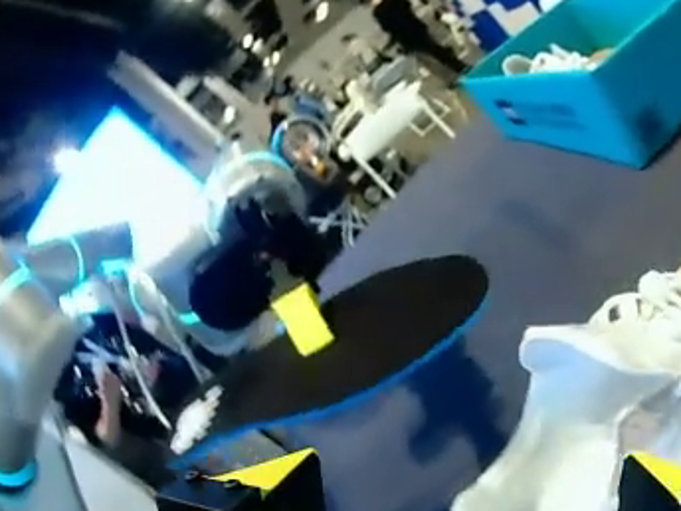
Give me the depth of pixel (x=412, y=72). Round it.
Pixel (x=412, y=72) sits about 387 centimeters away.

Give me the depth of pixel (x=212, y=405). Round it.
Pixel (x=212, y=405) sits about 25 centimeters away.

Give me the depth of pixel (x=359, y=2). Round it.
Pixel (x=359, y=2) sits about 599 centimeters away.

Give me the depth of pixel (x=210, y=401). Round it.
Pixel (x=210, y=401) sits about 26 centimeters away.

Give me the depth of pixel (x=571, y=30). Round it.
Pixel (x=571, y=30) sits about 64 centimeters away.

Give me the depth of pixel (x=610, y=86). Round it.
Pixel (x=610, y=86) sits about 35 centimeters away.

